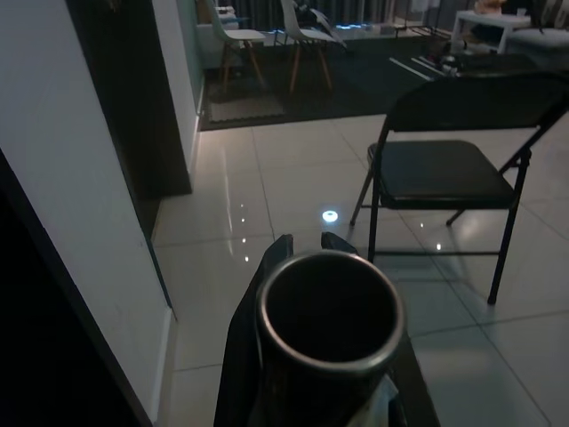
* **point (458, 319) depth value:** 37.9 inches
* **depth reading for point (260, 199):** 56.4 inches
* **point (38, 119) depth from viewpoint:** 17.0 inches
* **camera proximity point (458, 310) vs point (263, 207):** Point (458, 310)
